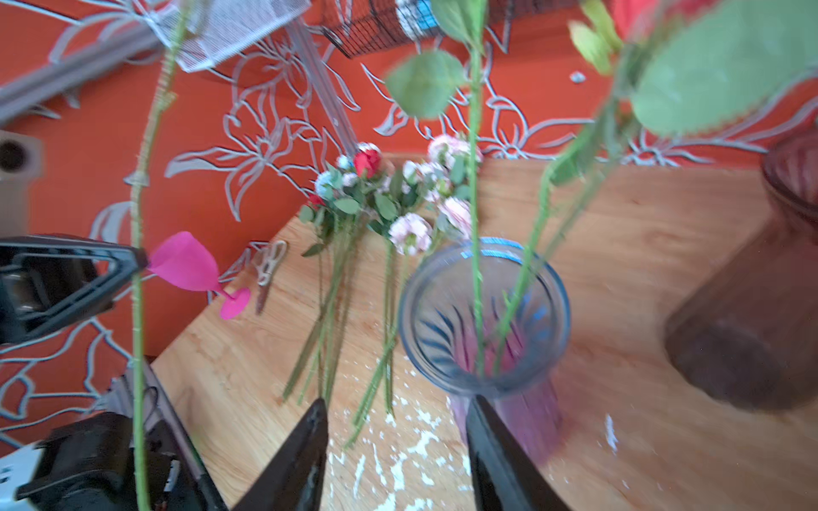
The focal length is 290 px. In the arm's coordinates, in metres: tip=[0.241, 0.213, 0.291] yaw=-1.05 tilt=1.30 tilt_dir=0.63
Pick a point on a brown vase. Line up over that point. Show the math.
Brown vase: pixel (734, 337)
Spot straight below the gripper: below the picture
Error right in the picture ≈ 0.214 m
Error up in the picture ≈ 0.093 m
Picture right, in the arm's axes = (cos(yaw), sin(yaw)) = (cos(-1.05), sin(-1.05)) = (0.498, -0.867)
Picture up, in the arm's axes = (-sin(yaw), cos(yaw)) = (0.867, 0.498)
Move = error right × picture right + error up × picture up = 0.214 × (0.498, -0.867) + 0.093 × (0.867, 0.498) = (0.187, -0.139) m
Target = tip + move = (0.241, 0.213) + (0.187, -0.139) = (0.428, 0.074) m
Length of the move = √(0.187² + (-0.139)²) = 0.233 m
Lined up before the move (within 0.02 m)? 0.233 ≥ 0.02, so no
